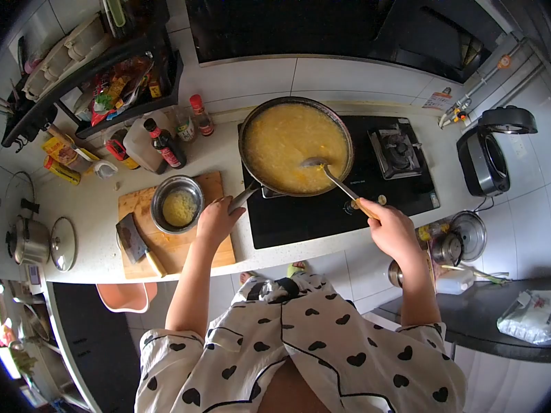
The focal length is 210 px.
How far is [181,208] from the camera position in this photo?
2.038 feet

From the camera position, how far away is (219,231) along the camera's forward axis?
38.9 centimetres

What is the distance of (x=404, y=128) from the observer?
739mm

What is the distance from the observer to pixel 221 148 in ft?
2.327

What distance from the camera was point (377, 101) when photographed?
724mm

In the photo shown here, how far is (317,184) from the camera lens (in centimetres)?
52.6

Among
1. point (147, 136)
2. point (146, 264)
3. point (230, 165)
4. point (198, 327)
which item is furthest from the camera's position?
point (230, 165)

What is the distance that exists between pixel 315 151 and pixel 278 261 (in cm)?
33.8

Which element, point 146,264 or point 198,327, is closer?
point 198,327

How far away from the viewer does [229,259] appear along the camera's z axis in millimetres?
601

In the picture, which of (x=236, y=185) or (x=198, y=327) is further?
(x=236, y=185)

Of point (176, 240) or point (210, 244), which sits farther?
point (176, 240)

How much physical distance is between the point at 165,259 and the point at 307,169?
1.639 ft

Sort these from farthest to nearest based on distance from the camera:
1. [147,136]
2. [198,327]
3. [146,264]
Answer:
[146,264] > [147,136] > [198,327]

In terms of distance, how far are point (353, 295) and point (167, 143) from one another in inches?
53.49

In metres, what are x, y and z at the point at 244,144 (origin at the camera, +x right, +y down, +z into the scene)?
(-0.084, -0.163, 0.540)

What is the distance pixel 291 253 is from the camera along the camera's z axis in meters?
0.632

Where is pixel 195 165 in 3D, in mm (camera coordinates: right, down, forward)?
(-276, -139, 678)

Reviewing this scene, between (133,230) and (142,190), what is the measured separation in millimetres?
142

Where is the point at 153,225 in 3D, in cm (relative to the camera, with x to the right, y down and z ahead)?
(-39.3, 6.2, 59.6)

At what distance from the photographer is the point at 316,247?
63.6 centimetres

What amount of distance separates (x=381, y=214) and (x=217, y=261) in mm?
461

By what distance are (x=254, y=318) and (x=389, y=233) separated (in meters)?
0.266
